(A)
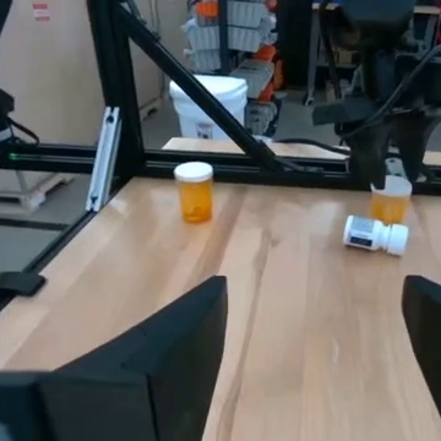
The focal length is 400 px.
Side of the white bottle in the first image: right.
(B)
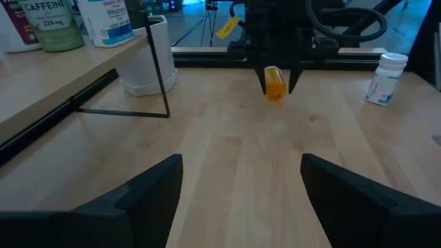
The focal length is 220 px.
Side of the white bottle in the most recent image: right.
